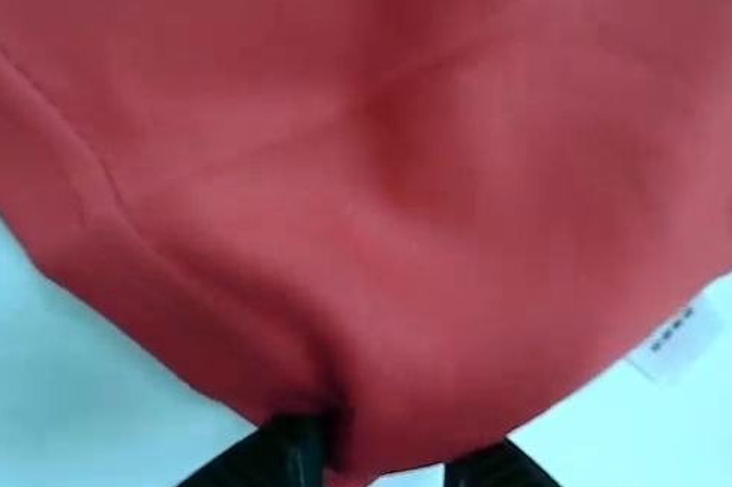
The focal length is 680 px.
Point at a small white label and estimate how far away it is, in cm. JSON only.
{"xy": [669, 340], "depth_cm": 13.0}
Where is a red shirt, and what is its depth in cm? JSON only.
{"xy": [375, 202], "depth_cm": 12.3}
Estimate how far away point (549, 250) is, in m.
0.13
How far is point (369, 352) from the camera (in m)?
0.12
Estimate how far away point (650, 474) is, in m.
0.14
